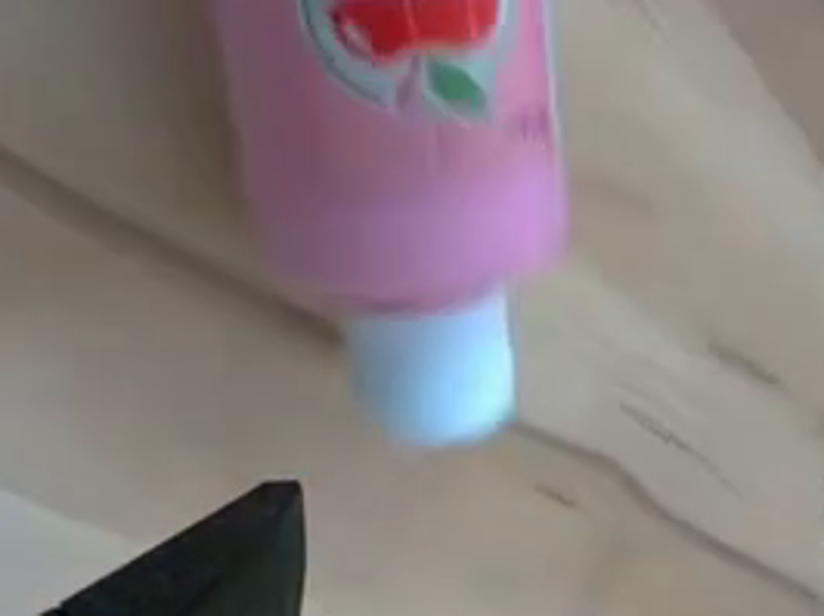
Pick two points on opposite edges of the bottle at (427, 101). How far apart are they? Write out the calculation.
Actual size: about 4.5 cm
Opposite edges: (232, 116), (553, 92)
Apparent size = sqrt((553 - 232)^2 + (116 - 92)^2) = 322 px
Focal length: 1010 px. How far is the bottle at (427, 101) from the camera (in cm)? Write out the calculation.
Distance from the camera = focal length * actual size / apparent size = 1010 * 4.5 / 322 = 14.1 cm
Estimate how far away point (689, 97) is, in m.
0.206
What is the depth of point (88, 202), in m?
0.160
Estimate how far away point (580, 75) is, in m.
0.194
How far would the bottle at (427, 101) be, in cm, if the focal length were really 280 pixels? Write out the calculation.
Distance from the camera = focal length * actual size / apparent size = 280 * 4.5 / 322 = 3.9 cm
